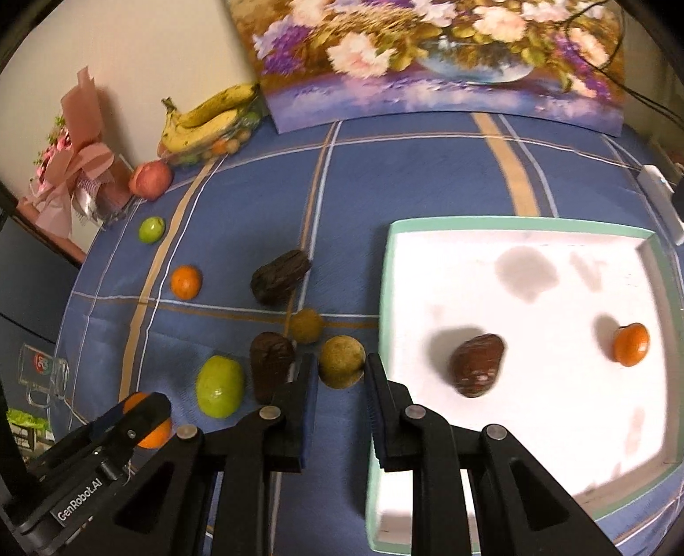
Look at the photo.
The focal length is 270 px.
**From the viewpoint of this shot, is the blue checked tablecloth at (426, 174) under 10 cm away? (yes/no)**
no

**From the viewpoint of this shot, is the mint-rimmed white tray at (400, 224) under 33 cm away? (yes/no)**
yes

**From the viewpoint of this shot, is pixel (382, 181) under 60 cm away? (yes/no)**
yes

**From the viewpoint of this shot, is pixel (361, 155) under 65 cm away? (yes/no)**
yes

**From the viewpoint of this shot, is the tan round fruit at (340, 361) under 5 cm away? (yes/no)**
no

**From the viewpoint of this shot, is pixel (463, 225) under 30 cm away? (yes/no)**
yes

